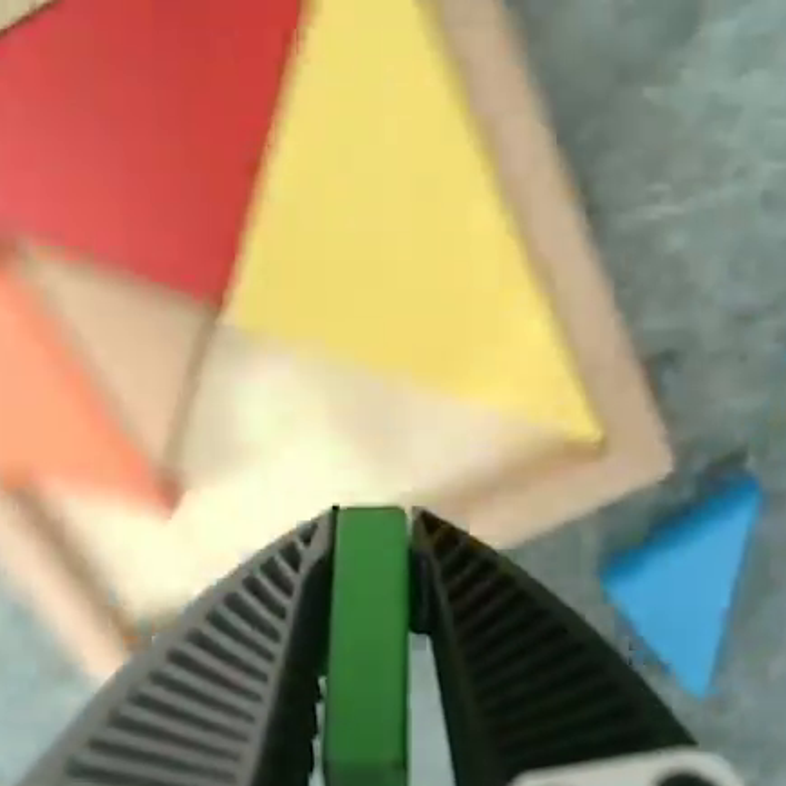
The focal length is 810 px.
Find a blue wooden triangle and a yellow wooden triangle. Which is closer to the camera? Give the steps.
Blue wooden triangle: pixel (685, 570), depth ≈ 16.1 cm
Yellow wooden triangle: pixel (396, 253), depth ≈ 13.8 cm
Comparison: 13.8 < 16.1
Answer: yellow wooden triangle
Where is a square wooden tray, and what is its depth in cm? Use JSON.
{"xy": [629, 436], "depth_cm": 15.1}
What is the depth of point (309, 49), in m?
0.126
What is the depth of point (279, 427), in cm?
15.7
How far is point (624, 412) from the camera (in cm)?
14.9
